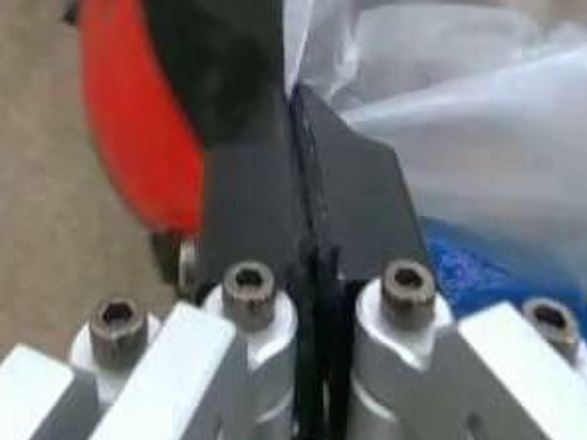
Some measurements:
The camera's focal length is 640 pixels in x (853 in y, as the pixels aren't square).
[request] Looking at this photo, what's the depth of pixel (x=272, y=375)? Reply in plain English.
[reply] In this image, the depth of pixel (x=272, y=375) is roughly 91 mm.
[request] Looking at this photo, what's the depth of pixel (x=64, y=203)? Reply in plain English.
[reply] In this image, the depth of pixel (x=64, y=203) is roughly 485 mm.
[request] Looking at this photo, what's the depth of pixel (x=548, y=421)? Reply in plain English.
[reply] In this image, the depth of pixel (x=548, y=421) is roughly 70 mm.
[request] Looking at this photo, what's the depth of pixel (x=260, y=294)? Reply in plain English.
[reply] In this image, the depth of pixel (x=260, y=294) is roughly 91 mm.
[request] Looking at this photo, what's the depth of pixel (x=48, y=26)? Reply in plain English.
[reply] In this image, the depth of pixel (x=48, y=26) is roughly 517 mm.
